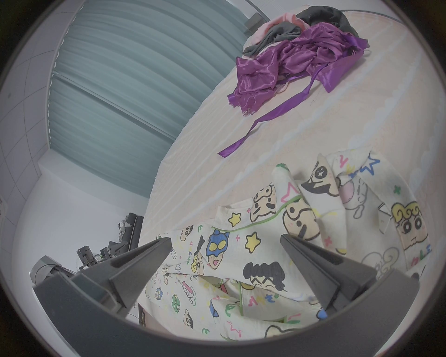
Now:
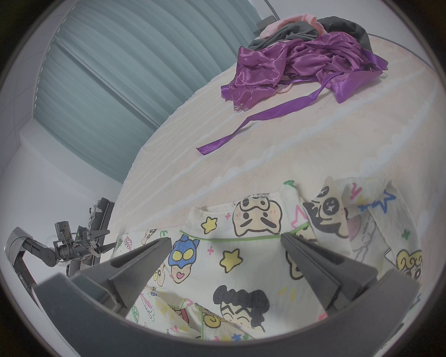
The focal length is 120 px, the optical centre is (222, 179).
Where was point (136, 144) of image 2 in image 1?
[155, 158]
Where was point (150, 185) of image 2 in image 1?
[180, 191]
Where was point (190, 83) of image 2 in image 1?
[195, 94]
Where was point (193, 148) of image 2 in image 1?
[214, 153]
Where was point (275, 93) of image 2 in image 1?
[275, 93]
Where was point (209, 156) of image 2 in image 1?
[229, 157]
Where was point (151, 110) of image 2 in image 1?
[164, 125]
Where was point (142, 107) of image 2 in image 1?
[156, 123]
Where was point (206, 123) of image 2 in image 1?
[220, 130]
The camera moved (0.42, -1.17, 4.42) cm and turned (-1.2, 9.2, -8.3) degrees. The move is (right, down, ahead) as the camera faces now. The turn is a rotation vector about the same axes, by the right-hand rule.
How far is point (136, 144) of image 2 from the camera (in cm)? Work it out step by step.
In image 1: (155, 158)
Lens distortion: too large to triangulate
Estimated depth ≈ 150.5 cm
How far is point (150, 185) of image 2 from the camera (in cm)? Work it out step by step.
In image 1: (180, 191)
Lens distortion: too large to triangulate
Estimated depth ≈ 35.6 cm
